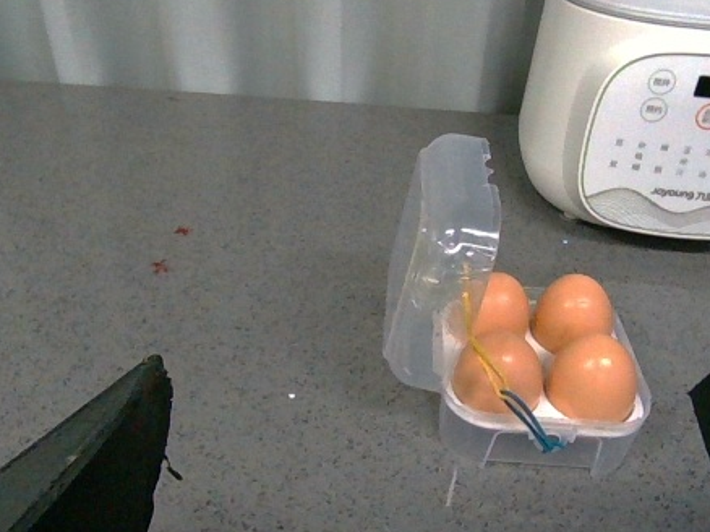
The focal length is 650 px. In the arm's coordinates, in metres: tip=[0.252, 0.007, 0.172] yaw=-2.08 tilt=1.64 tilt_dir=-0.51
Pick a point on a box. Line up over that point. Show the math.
Box: pixel (446, 244)
Going straight down, the gripper lands: below the image
Error right in the image ~ 0.020 m
Error up in the image ~ 0.143 m
Image right, in the arm's axes = (cos(yaw), sin(yaw)) = (cos(-2.08), sin(-2.08)) = (-0.487, -0.873)
Image up, in the arm's axes = (-sin(yaw), cos(yaw)) = (0.873, -0.487)
Move = error right * image right + error up * image up = 0.020 * (-0.487, -0.873) + 0.143 * (0.873, -0.487) = (0.115, -0.087) m
Target = tip + move = (0.252, 0.007) + (0.115, -0.087) = (0.367, -0.080) m
Distance to move = sqrt(0.115**2 + (-0.087)**2) = 0.144 m
Already lined up (within 0.02 m)? 0.144 >= 0.02, so no
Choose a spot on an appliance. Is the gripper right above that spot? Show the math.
Appliance: pixel (694, 33)
Going straight down, the gripper lands: below the image
Error right in the image ~ 0.194 m
Error up in the image ~ 0.338 m
Image right, in the arm's axes = (cos(yaw), sin(yaw)) = (cos(-2.08), sin(-2.08)) = (-0.487, -0.873)
Image up, in the arm's axes = (-sin(yaw), cos(yaw)) = (0.873, -0.487)
Move = error right * image right + error up * image up = 0.194 * (-0.487, -0.873) + 0.338 * (0.873, -0.487) = (0.201, -0.334) m
Target = tip + move = (0.252, 0.007) + (0.201, -0.334) = (0.453, -0.327) m
Distance to move = sqrt(0.201**2 + (-0.334)**2) = 0.390 m
Lined up (within 0.02 m)? 0.390 >= 0.02, so no
